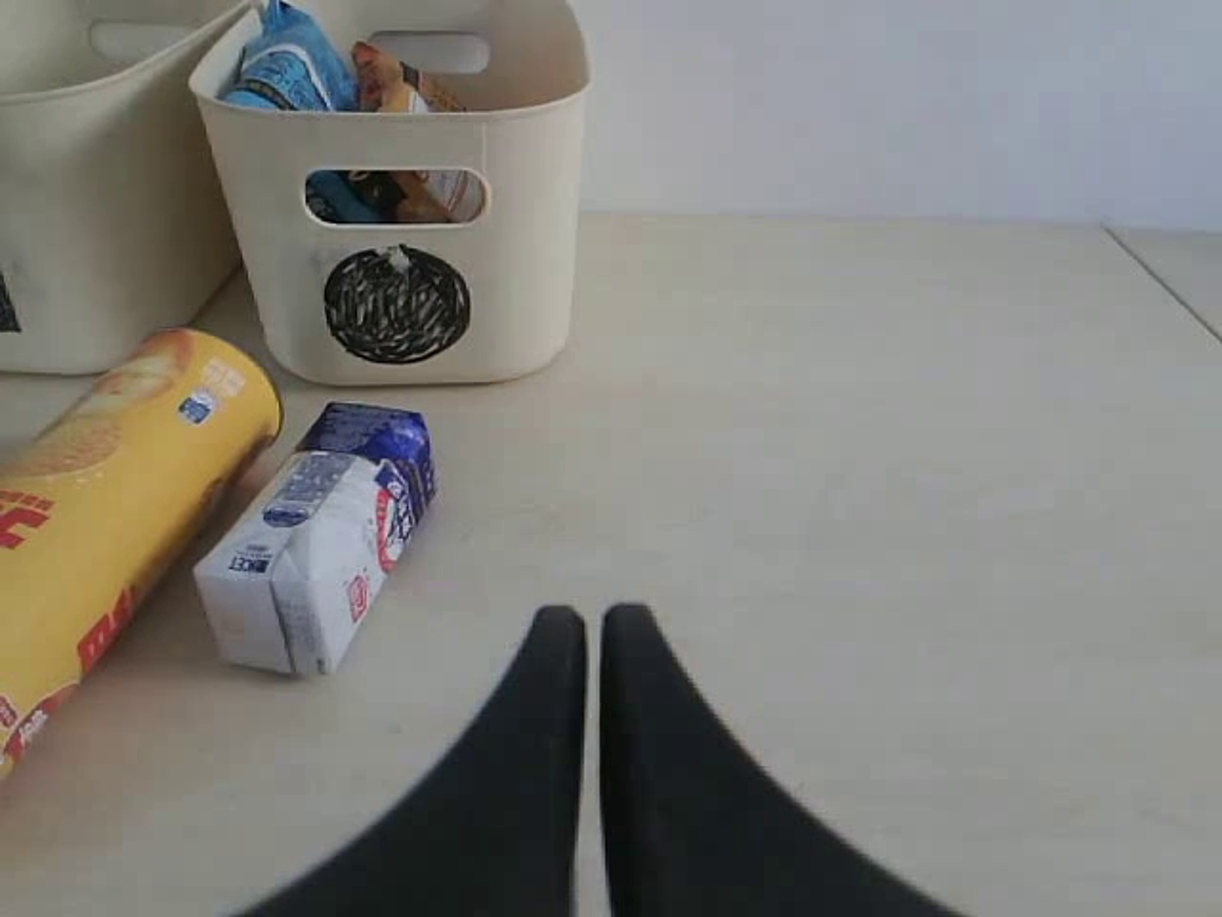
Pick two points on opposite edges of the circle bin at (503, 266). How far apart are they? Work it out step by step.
Actual span ≈ 15.8 cm
Edges: (226, 192), (579, 192)
Span in the image = 579 - 226 = 353 px
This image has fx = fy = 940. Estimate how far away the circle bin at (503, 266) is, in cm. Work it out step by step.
Depth = focal length · actual span / span in the image = 940 · 15.8 / 353 = 42.1 cm
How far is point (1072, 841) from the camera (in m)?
0.290
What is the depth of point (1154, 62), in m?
0.603
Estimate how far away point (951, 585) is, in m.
0.377
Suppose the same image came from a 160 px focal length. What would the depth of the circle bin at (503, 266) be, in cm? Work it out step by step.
Depth = focal length · actual span / span in the image = 160 · 15.8 / 353 = 7.2 cm
